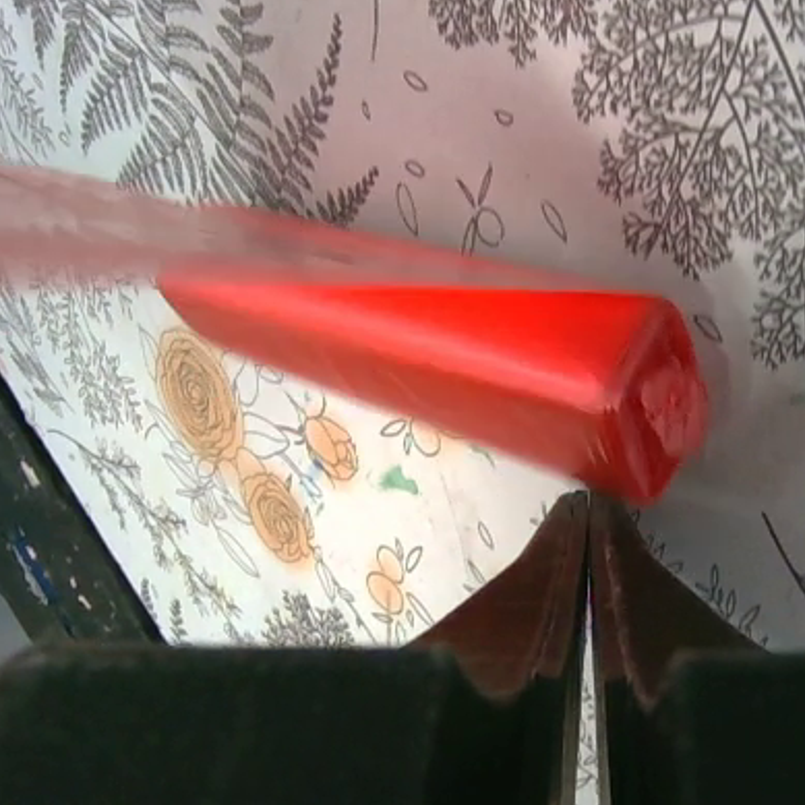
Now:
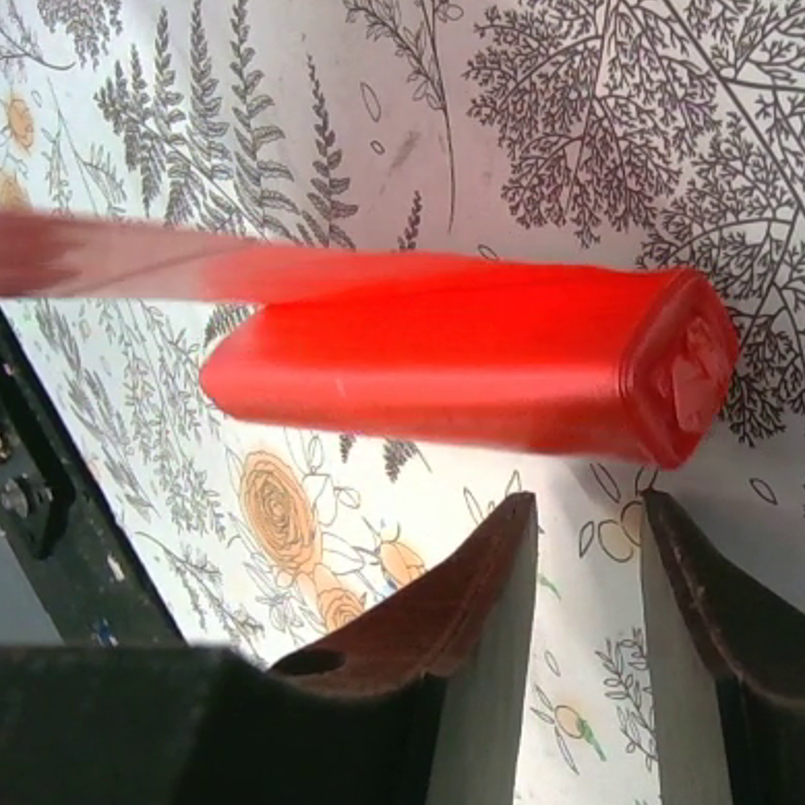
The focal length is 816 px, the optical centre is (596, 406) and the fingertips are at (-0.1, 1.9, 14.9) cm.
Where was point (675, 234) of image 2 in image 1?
[617, 43]
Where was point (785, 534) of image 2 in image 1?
[730, 375]
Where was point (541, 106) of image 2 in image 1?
out of view
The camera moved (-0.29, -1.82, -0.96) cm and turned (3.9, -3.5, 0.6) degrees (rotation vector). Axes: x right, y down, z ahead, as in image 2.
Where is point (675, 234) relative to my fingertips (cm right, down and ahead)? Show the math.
Match in image 1: (617, 43)
Lens distortion: small
With the camera's turn undone = (617, 43) rotated by (-3.9, 3.5, -0.6) degrees = (662, 106)
Parallax in y = 106 - 234 = -128 px
Pixels from centre = 106 - 406 = -300 px
Depth = (focal length * move down - pixels from centre * move ahead) / parallax = (816 * (-1.82) - (-300) * (-0.96)) / (-128) = (-1485.12 - 288) / (-128) = -1773.12 / (-128) = 13.9 cm
Right of the camera = (x - centre x) * depth / focal length = (675 - 596) * 13.9 / 816 = 1.3 cm
Down from the camera = (y - centre y) * depth / focal length = (234 - 406) * 13.9 / 816 = -2.9 cm
From the fingertips = (right, down, depth) - fingertips = (1.3, -2.9, 13.9) - (-0.1, 1.9, 14.9) = (1.4, -4.8, -1.0) cm
Between the fingers? no
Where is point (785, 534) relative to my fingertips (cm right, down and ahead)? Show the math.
Match in image 1: (730, 375)
Lens distortion: small
With the camera's turn undone = (730, 375) rotated by (-3.9, 3.5, -0.6) degrees = (782, 429)
Parallax in y = 429 - 534 = -105 px
Pixels from centre = 429 - 406 = 23 px
Depth = (focal length * move down - pixels from centre * move ahead) / parallax = (816 * (-1.82) - 23 * (-0.96)) / (-105) = (-1485.12 - (-22.08)) / (-105) = -1463.04 / (-105) = 13.9 cm
Right of the camera = (x - centre x) * depth / focal length = (785 - 596) * 13.9 / 816 = 3.2 cm
Down from the camera = (y - centre y) * depth / focal length = (534 - 406) * 13.9 / 816 = 2.2 cm
From the fingertips = (right, down, depth) - fingertips = (3.2, 2.2, 13.9) - (-0.1, 1.9, 14.9) = (3.3, 0.3, -1.0) cm
Between the fingers? maybe
